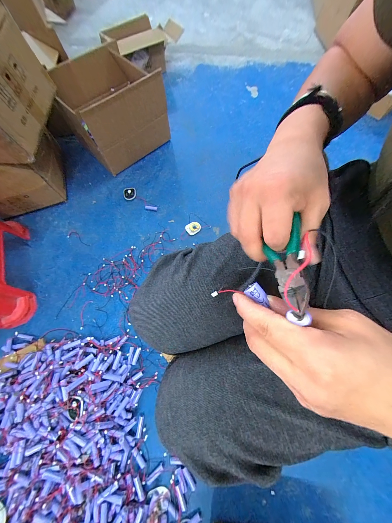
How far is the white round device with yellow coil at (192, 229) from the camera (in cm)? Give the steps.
Edges: (186, 232), (200, 224)
Physical size: about 6.3 cm
Size in the image = sqrt((200 - 186)^2 + (232 - 224)^2) = 16 px
Focal length: about 200 px
Depth = focal length * physical size / size in the image = 200 * 6.3 / 16 = 78.8 cm
